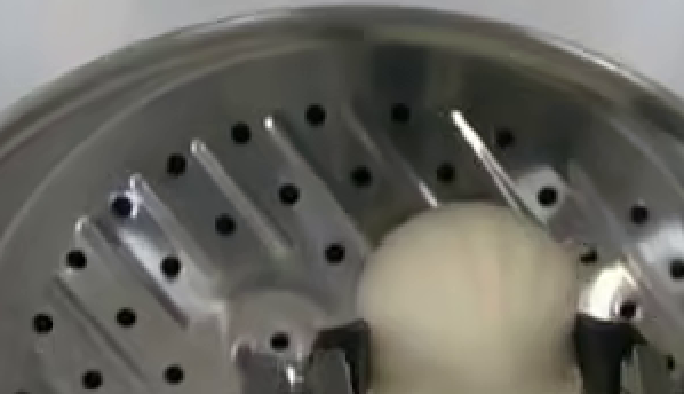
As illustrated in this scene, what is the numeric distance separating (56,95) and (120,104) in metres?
0.063

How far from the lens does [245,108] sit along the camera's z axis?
0.245m

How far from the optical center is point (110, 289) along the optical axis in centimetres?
26.1

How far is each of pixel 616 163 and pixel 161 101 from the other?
149 mm

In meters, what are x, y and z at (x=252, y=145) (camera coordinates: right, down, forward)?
(-0.028, -0.017, 0.248)

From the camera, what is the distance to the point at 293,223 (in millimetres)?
253

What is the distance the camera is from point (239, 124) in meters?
0.247

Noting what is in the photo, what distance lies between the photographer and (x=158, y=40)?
17.1 cm

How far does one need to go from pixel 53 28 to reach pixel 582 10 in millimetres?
268

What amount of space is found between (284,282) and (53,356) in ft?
0.267

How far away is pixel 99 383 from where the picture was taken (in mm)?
270

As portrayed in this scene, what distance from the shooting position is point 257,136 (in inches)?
9.73

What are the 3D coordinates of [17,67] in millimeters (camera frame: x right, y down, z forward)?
(-161, -65, 399)

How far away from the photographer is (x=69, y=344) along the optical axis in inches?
10.48

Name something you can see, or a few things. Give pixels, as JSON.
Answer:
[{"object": "small cream-white baozi", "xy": [465, 308]}]
